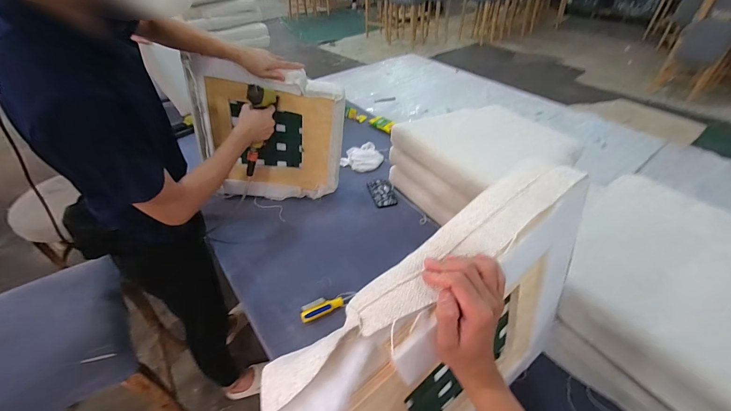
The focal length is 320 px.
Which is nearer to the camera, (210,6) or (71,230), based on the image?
(71,230)

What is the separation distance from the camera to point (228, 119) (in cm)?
107.7

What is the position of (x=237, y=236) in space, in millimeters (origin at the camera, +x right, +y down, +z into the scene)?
(-417, 102, 1060)

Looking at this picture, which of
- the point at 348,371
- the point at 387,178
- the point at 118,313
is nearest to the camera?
the point at 348,371

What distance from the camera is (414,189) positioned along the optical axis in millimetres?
1195

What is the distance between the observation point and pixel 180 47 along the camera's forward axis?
0.910 meters

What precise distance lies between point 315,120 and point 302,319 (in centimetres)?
61.8

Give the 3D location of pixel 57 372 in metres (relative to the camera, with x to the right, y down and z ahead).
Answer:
(-0.897, 0.488, 0.945)

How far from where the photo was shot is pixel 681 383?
521mm

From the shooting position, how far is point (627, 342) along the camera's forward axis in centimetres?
56.4

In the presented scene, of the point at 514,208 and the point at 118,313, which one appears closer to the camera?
the point at 514,208

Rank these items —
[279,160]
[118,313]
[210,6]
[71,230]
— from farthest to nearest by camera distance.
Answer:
[210,6] → [279,160] → [118,313] → [71,230]

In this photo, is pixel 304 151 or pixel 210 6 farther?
pixel 210 6

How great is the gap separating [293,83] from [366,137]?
2.389 ft

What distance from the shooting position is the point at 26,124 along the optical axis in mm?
546

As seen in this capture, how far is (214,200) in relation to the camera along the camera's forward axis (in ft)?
3.980

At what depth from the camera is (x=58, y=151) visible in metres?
0.579

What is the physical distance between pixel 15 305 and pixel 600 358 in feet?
4.936

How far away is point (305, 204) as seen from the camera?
121.0 cm

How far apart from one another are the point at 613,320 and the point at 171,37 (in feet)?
3.989

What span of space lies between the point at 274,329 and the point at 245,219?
43.0 cm

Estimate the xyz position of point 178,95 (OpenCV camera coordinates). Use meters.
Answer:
(-0.942, -0.555, 1.633)

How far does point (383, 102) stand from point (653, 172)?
1562mm
